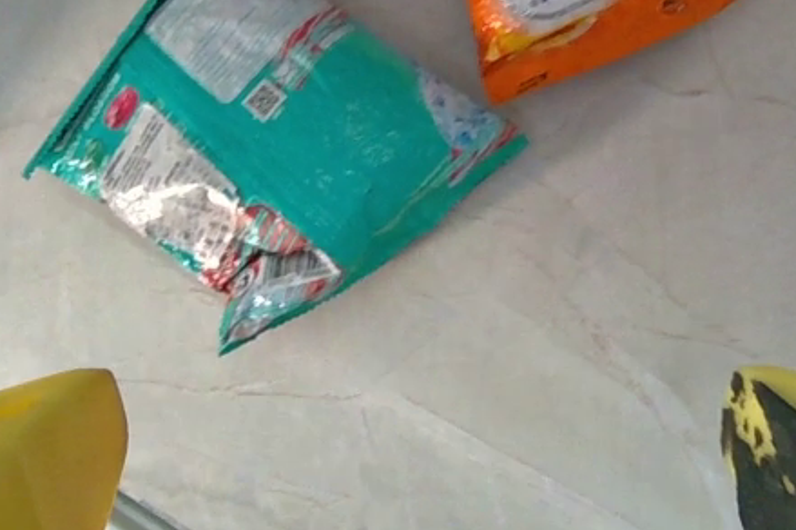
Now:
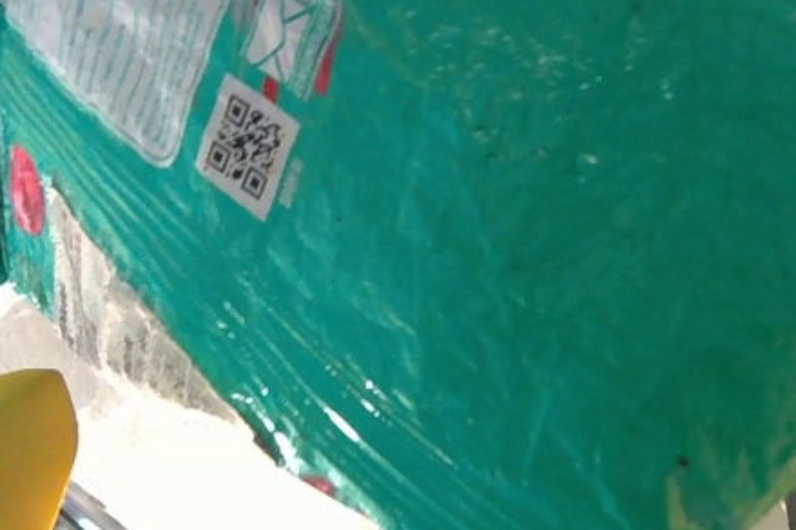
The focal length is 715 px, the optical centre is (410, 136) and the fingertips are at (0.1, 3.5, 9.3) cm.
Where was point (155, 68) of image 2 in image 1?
[232, 71]
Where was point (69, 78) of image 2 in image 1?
[188, 67]
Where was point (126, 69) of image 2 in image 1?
[218, 69]
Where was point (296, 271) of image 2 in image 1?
[272, 138]
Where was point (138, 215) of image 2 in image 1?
[206, 116]
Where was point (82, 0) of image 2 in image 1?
[207, 43]
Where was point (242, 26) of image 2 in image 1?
[274, 67]
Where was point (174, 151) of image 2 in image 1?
[232, 98]
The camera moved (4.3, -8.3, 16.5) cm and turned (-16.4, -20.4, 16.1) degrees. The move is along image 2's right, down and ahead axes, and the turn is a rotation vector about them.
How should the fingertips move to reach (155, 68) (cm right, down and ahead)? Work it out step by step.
Match in image 1: (232, 71)
Lens distortion: small
Corrected for the turn = (232, 71) rotated by (16.4, 20.4, -16.1) degrees = (445, -122)
Parallax in x = 445 − 155 = 290 px
Pixels from centre = 445 − 410 = 35 px
Depth = (focal length × move right − pixels from centre × move ahead) ÷ parallax = (715 × 4.3 − 35 × 16.5) ÷ 290 = (3074.5 − 577.5) ÷ 290 = 2497 ÷ 290 = 8.6 cm
Right of the camera = (x − centre x) × depth ÷ focal length = (155 − 410) × 8.6 ÷ 715 = -3.1 cm
Down from the camera = (y − centre y) × depth ÷ focal length = (68 − 136) × 8.6 ÷ 715 = -0.8 cm
Offset = (right, down, depth) − fingertips = (-3.1, -0.8, 8.6) − (0.1, 3.5, 9.3) = (-3.2, -4.3, -0.7) cm
Between the fingers? no
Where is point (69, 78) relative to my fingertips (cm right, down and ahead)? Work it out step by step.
Match in image 1: (188, 67)
Lens distortion: small
Corrected for the turn = (188, 67) rotated by (16.4, 20.4, -16.1) degrees = (403, -111)
Parallax in x = 403 − 69 = 334 px
Pixels from centre = 403 − 410 = -7 px
Depth = (focal length × move right − pixels from centre × move ahead) ÷ parallax = (715 × 4.3 − (-7) × 16.5) ÷ 334 = (3074.5 − (-115.5)) ÷ 334 = 3190 ÷ 334 = 9.6 cm
Right of the camera = (x − centre x) × depth ÷ focal length = (69 − 410) × 9.6 ÷ 715 = -4.6 cm
Down from the camera = (y − centre y) × depth ÷ focal length = (78 − 136) × 9.6 ÷ 715 = -0.8 cm
Offset = (right, down, depth) − fingertips = (-4.6, -0.8, 9.6) − (0.1, 3.5, 9.3) = (-4.7, -4.3, 0.3) cm
Between the fingers? no
